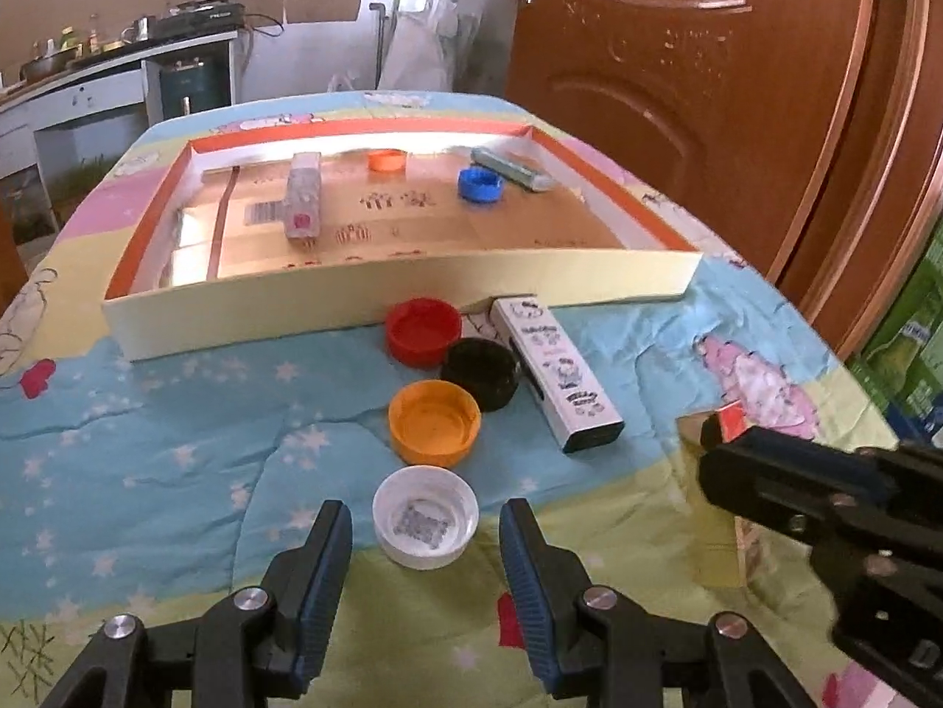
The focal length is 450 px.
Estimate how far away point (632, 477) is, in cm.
15.1
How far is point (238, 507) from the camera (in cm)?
13.1
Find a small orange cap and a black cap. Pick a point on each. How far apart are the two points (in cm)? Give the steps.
Small orange cap: at (386, 160), depth ≈ 30.0 cm
Black cap: at (482, 373), depth ≈ 16.6 cm
Offset across the image ≈ 17.2 cm
Depth offset = 30.0 − 16.6 = 13.4 cm
Total distance = √(offset across the image² + depth offset²) = √(17.2² + 13.4²) = 21.8 cm
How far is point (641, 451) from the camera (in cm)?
15.9
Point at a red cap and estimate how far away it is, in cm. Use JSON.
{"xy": [423, 333], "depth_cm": 18.2}
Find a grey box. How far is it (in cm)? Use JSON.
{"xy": [509, 167], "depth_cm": 30.9}
